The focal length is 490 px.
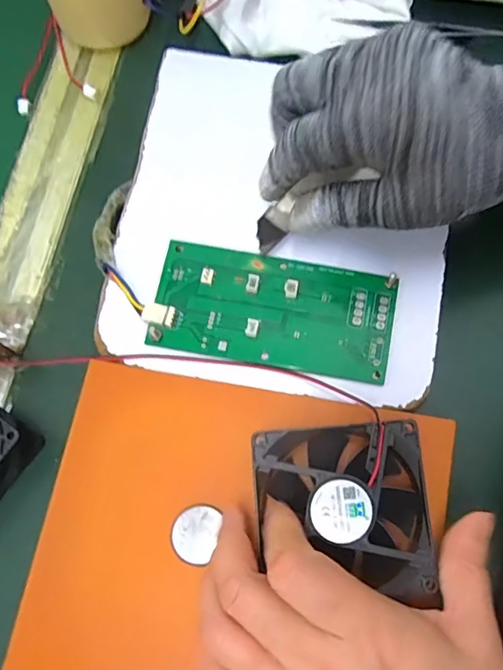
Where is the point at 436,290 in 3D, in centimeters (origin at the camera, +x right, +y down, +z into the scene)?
(10.9, -2.3, 28.2)

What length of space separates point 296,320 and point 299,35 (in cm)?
19.9

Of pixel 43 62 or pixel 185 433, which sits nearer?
pixel 185 433

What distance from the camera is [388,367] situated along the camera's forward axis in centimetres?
26.9

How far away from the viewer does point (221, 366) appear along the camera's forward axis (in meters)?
0.28

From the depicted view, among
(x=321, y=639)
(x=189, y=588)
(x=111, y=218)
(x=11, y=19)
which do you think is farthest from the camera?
(x=11, y=19)

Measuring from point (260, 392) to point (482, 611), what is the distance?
15.1 centimetres

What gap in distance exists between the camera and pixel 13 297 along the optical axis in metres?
0.32

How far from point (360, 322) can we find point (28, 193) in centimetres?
23.0

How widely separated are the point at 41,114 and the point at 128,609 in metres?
0.32

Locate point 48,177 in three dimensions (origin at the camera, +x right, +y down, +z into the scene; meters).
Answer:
(-0.126, -0.095, 0.354)

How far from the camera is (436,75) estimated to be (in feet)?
0.72

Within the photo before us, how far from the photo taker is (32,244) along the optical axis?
0.34 meters

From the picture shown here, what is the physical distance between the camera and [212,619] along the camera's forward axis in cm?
18.1

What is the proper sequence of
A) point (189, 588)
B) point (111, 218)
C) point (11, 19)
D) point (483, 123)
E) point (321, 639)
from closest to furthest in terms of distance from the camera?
point (321, 639) < point (483, 123) < point (189, 588) < point (111, 218) < point (11, 19)

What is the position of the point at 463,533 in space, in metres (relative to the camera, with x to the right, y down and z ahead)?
(0.095, 0.089, 0.198)

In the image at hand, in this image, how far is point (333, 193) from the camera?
0.26 metres

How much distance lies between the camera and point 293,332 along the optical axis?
0.919 ft

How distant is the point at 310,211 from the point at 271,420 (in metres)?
0.11

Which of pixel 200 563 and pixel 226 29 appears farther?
pixel 226 29

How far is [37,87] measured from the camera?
1.240 ft

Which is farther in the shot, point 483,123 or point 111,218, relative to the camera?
point 111,218

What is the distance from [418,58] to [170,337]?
0.18m
